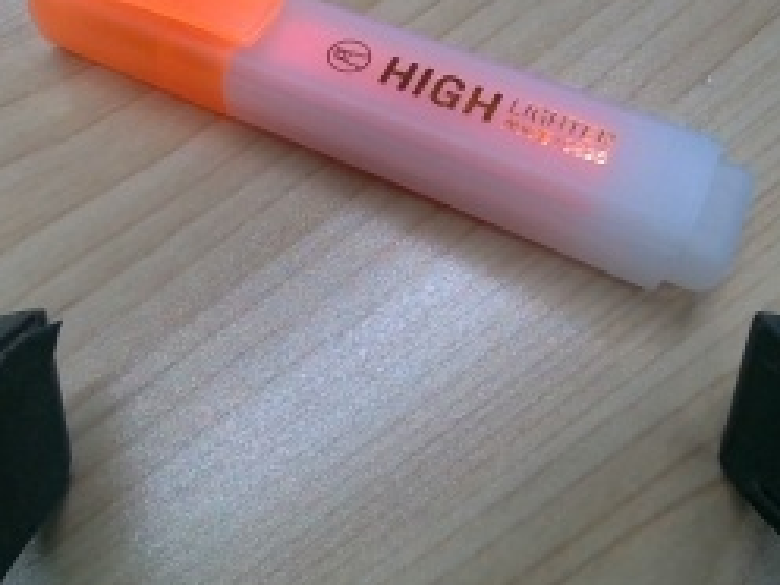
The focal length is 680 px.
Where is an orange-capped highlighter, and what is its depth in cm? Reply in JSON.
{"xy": [394, 117], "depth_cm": 10.3}
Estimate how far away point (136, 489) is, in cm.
9.4
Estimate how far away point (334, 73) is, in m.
0.106
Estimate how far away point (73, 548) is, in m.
0.091
